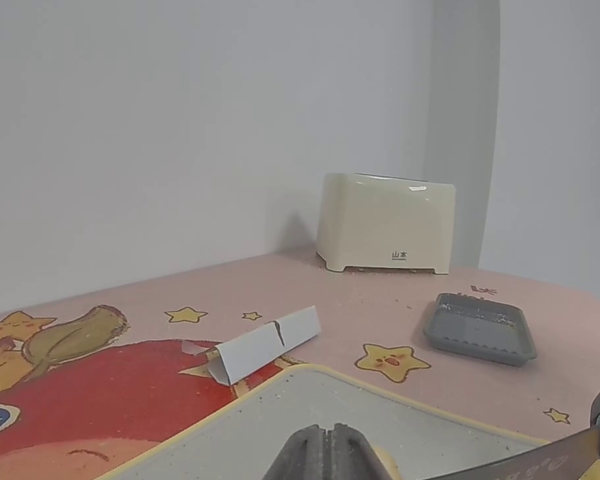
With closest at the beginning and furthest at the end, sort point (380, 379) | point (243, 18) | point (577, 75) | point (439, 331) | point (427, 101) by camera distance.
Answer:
point (380, 379)
point (439, 331)
point (243, 18)
point (577, 75)
point (427, 101)

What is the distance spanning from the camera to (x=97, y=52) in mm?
333

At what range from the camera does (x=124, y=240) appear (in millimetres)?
402

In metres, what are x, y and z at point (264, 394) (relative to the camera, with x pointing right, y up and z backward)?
(-0.024, -0.100, -0.210)

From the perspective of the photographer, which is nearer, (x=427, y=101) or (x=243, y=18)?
(x=243, y=18)

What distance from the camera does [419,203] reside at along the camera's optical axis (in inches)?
21.49

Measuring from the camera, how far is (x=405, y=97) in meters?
1.106

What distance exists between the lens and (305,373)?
23.8cm

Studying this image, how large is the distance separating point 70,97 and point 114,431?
33.7 cm

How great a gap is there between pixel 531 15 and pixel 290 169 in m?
1.199

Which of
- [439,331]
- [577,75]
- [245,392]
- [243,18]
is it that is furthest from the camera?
[577,75]

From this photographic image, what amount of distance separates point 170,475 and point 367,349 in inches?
7.61

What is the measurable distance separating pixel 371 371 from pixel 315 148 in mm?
560

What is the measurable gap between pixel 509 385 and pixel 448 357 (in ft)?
0.192

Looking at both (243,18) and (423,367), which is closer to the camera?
(423,367)

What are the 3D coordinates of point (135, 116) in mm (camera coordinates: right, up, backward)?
(-202, 152, -390)

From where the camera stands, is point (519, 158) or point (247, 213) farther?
point (519, 158)

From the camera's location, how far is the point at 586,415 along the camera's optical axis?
182 millimetres

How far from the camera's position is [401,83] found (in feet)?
3.500

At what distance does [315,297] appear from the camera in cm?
41.7

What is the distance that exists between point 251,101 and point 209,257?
0.875 ft

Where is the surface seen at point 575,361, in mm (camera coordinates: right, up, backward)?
(265, -116, -262)

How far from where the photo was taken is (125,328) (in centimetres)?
28.8
